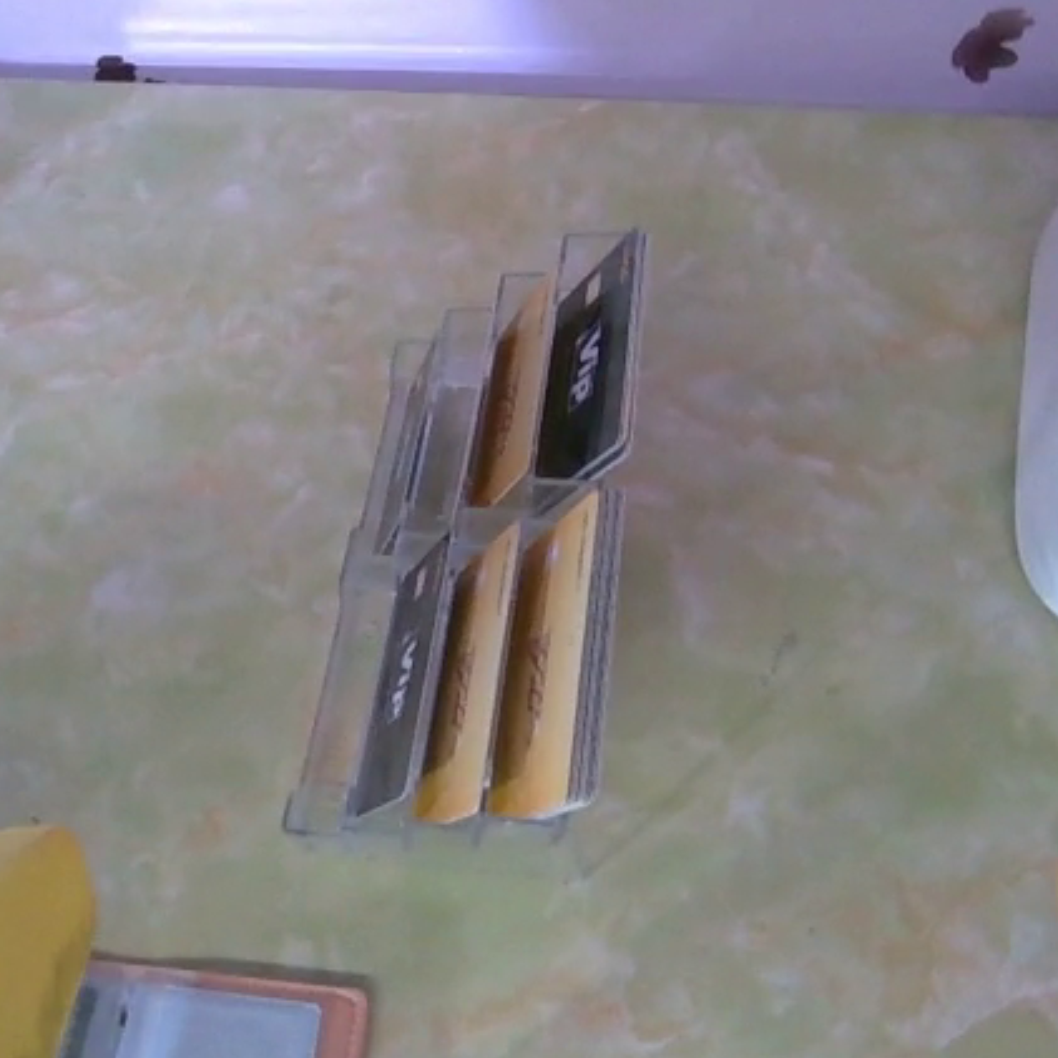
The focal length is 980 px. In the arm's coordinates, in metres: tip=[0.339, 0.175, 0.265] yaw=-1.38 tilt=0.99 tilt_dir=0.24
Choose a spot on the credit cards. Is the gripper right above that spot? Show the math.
Credit cards: at (501, 554)
Spot straight below the gripper: (635, 1014)
Error right in the picture ~ -0.032 m
Error up in the picture ~ 0.123 m
Picture right, in the arm's axes = (cos(yaw), sin(yaw)) = (cos(-1.38), sin(-1.38)) = (0.190, -0.982)
Picture up, in the arm's axes = (-sin(yaw), cos(yaw)) = (0.982, 0.190)
Move = error right * picture right + error up * picture up = -0.032 * (0.190, -0.982) + 0.123 * (0.982, 0.190) = (0.115, 0.055) m
New position = tip + move = (0.339, 0.175) + (0.115, 0.055) = (0.454, 0.230) m
Distance to move = sqrt(0.115**2 + 0.055**2) = 0.127 m
Lined up (within 0.02 m)? 0.127 >= 0.02, so no
